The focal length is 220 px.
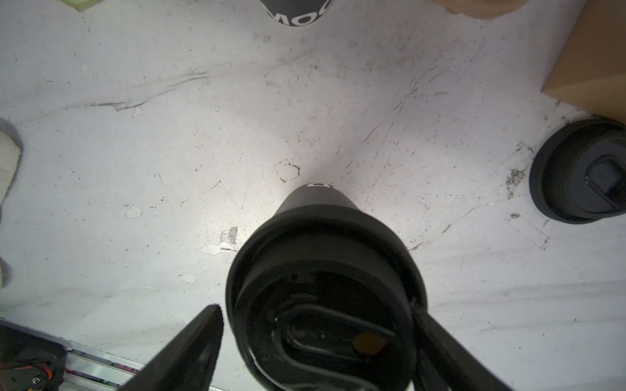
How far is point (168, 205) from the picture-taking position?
0.731 feet

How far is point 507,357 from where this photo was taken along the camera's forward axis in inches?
9.68

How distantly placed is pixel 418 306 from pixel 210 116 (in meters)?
0.209

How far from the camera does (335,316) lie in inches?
3.09

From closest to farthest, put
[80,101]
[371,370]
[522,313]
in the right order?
[371,370], [80,101], [522,313]

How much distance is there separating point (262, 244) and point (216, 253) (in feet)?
0.539

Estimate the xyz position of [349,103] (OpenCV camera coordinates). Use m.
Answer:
(0.036, -0.073, 0.199)

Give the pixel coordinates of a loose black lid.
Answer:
(579, 173)

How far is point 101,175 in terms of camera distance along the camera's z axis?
21.9 centimetres

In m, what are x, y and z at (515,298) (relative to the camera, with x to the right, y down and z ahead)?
(0.217, 0.108, 0.232)

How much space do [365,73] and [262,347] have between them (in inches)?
7.85

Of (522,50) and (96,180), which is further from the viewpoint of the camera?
(96,180)

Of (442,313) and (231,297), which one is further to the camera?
(442,313)

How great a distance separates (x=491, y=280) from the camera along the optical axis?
22.9cm

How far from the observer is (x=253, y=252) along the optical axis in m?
0.094

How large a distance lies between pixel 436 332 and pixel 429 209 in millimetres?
163

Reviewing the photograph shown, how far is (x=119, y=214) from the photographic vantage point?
0.227 meters

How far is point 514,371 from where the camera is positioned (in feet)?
0.818
